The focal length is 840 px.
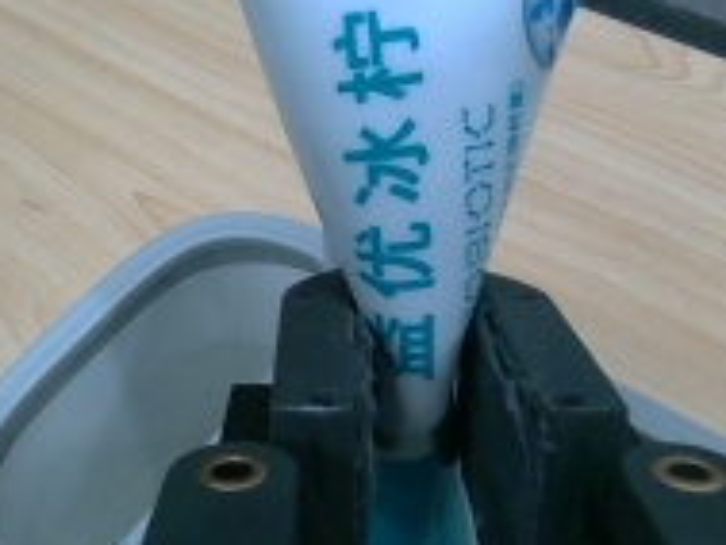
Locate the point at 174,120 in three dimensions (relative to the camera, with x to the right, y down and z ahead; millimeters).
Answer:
(-73, -59, 324)

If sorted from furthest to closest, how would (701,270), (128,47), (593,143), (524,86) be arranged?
(128,47) > (593,143) > (701,270) > (524,86)

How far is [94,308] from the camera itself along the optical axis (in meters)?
0.137

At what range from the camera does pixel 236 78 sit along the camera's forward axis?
33.8cm

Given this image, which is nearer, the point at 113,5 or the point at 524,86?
the point at 524,86

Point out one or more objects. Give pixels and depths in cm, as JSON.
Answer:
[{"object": "pale grey cup", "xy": [82, 347], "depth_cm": 13.6}]

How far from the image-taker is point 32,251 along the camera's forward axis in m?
0.289

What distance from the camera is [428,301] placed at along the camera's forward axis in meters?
0.086

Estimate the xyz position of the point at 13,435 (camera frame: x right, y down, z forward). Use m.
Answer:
(-0.056, 0.026, 0.131)

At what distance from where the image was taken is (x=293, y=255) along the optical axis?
0.147 meters

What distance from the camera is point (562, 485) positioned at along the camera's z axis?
7.5cm

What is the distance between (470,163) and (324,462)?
0.030 metres

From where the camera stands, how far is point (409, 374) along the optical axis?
92 mm

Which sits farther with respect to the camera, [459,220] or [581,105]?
[581,105]

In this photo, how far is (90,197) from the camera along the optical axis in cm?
30.2

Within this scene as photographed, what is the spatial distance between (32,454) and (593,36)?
0.942 ft

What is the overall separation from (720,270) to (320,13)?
0.783 feet
